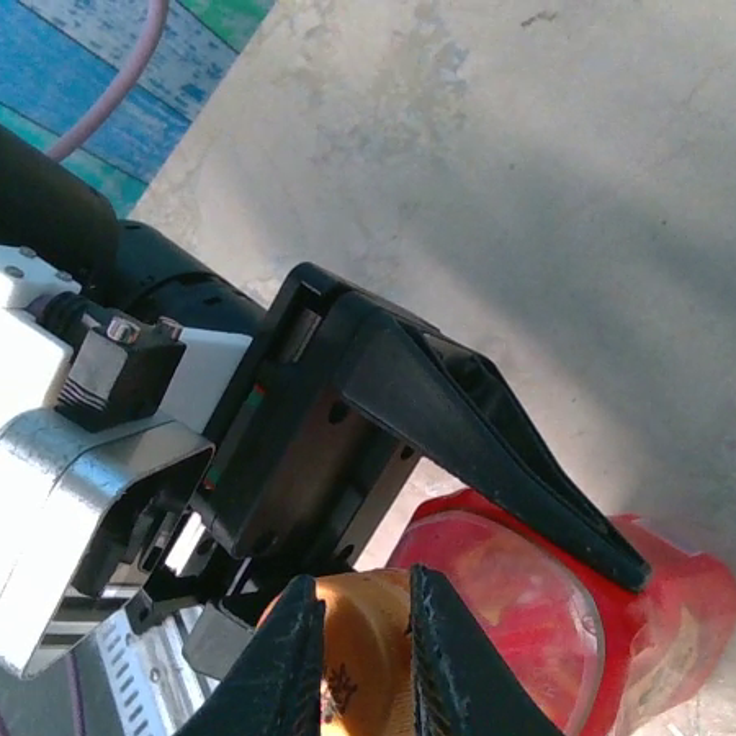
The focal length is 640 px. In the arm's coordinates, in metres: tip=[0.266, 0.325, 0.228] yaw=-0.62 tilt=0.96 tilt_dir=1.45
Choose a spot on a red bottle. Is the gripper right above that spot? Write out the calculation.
Red bottle: pixel (604, 655)
Going straight down, the gripper lands at: (368, 607)
Gap right in the picture ≈ 0.020 m
Gap up in the picture ≈ -0.009 m
Picture right, in the arm's axes = (cos(yaw), sin(yaw)) = (cos(-0.62), sin(-0.62)) = (0.814, -0.581)
Picture up, in the arm's axes = (-sin(yaw), cos(yaw)) = (0.581, 0.814)
Move = gap right × picture right + gap up × picture up = 0.020 × (0.814, -0.581) + (-0.009) × (0.581, 0.814) = (0.011, -0.019) m
Target = tip + move = (0.266, 0.325) + (0.011, -0.019) = (0.277, 0.306) m
Distance to move = √(0.011² + (-0.019)²) = 0.022 m
Lined up (within 0.02 m)? 0.022 ≥ 0.02, so no
